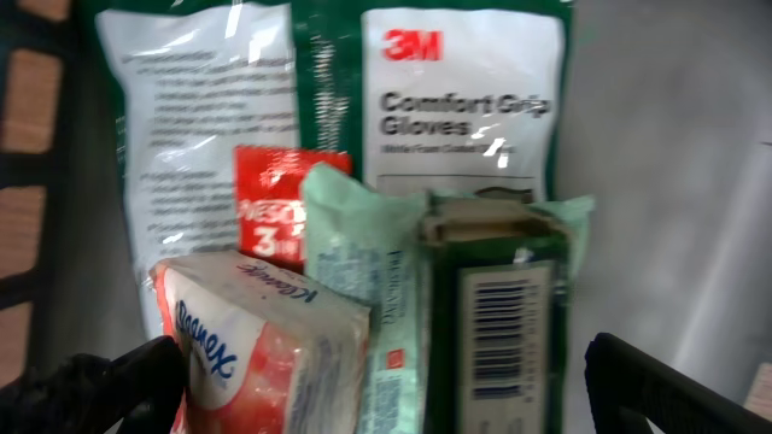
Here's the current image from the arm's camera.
- If the red sachet seen at (272, 168) were pushed straight away from the green packet seen at (432, 74), which way would it move from the camera's view, right or left?
- left
- After a horizontal flip of the picture, which one should I tell a viewer is the rightmost, the red sachet seen at (272, 168) or the barcode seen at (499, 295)?
- the red sachet
- If the red sachet seen at (272, 168) were picked up and set down right beside the barcode, would it have moved mostly away from the camera or toward the camera?
- toward the camera
- A shout from the camera bounces off each object. Which of the barcode or the red sachet seen at (272, 168) sends its echo back quicker?
- the barcode
- Suppose a haze effect is added that grows stronger toward the bottom of the picture; which of the green packet seen at (432, 74) or the barcode looks hazier?
- the barcode
